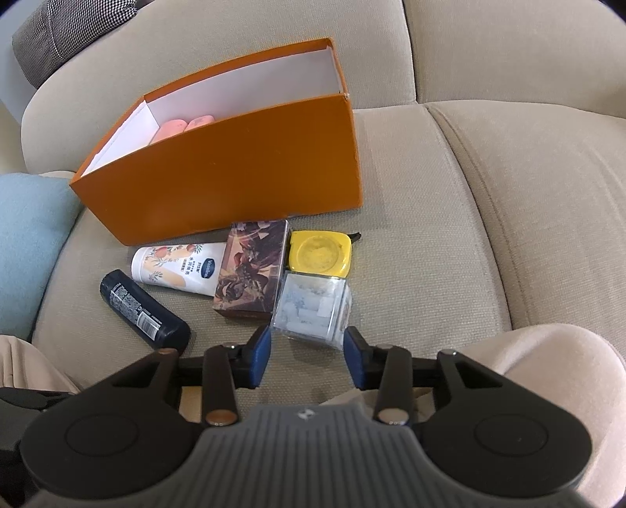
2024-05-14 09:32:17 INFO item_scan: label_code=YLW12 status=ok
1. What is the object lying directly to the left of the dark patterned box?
A white tube
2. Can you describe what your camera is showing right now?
My gripper is over a beige sofa holding an open orange box with pink items inside, a white tube, a dark bottle, a patterned box and a clear container with a yellow lid.
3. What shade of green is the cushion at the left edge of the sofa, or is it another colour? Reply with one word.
Blue
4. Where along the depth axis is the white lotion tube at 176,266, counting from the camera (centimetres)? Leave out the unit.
26.5
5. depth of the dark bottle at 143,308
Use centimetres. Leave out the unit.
24.2
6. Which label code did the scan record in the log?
The scan recorded the label code YLW12.
